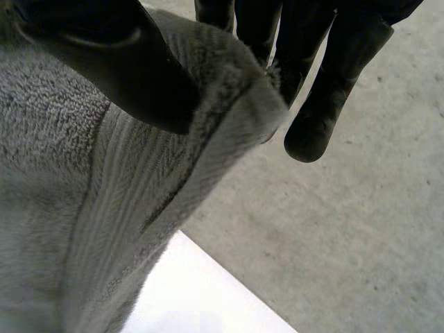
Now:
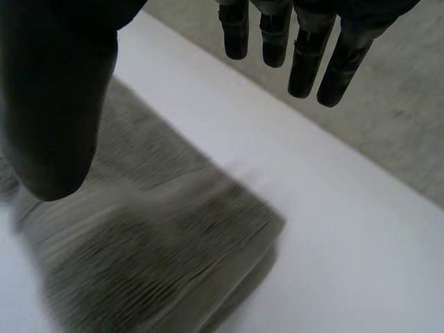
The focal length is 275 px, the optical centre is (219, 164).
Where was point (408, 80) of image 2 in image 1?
[272, 231]
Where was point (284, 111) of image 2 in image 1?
[183, 243]
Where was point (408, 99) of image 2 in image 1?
[272, 245]
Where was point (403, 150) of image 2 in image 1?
[272, 284]
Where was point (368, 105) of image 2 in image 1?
[246, 245]
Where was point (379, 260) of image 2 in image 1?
out of view
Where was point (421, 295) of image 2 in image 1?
out of view
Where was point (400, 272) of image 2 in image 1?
out of view
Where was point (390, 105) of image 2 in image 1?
[261, 248]
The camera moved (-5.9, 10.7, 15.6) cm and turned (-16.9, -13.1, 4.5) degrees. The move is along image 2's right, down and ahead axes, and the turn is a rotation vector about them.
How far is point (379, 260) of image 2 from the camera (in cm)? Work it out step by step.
Same point in image 1: out of view, so can't triangulate
Depth by eye ≈ 39.3 cm
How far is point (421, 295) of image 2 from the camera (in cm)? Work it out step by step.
Same point in image 1: out of view, so can't triangulate
Depth by eye ≈ 37.6 cm
